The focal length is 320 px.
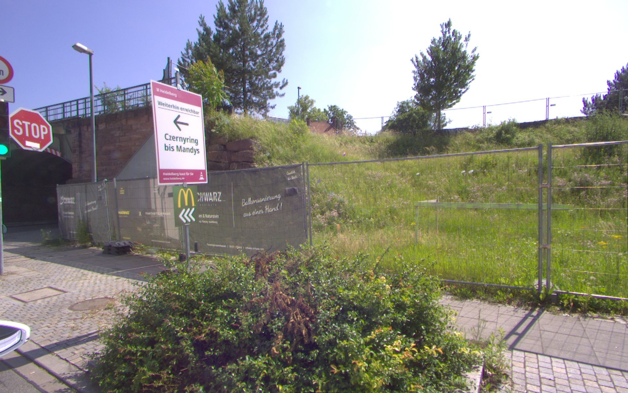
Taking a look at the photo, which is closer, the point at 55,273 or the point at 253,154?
the point at 55,273

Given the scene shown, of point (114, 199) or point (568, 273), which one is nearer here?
point (568, 273)

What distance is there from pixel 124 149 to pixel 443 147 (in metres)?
18.6

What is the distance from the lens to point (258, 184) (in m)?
6.30

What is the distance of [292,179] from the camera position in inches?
231

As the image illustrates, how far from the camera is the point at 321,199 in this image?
1061cm

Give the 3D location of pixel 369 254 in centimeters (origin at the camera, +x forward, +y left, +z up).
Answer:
(598, -102, -93)

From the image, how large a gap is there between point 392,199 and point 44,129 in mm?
9965

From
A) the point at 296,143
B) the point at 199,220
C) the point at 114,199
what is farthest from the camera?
the point at 296,143

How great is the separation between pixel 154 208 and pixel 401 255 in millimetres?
6159

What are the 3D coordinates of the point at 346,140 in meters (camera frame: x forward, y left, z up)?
(22.80, -2.26, 4.21)

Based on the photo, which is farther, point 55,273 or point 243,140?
point 243,140

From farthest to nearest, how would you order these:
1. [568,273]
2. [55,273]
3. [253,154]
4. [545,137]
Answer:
[545,137] → [253,154] → [55,273] → [568,273]

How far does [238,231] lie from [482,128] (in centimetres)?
2065

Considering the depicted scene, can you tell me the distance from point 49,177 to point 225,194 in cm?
3397

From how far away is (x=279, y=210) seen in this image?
19.8ft

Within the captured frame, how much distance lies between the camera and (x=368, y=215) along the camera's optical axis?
9778mm

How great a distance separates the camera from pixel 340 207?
1036 centimetres

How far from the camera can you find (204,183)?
4.55 m

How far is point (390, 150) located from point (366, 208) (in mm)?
12822

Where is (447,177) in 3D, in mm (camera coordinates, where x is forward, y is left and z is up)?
(14104, -5860, 1040)

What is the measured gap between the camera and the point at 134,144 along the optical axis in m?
15.6

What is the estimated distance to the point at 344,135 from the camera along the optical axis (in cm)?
2440
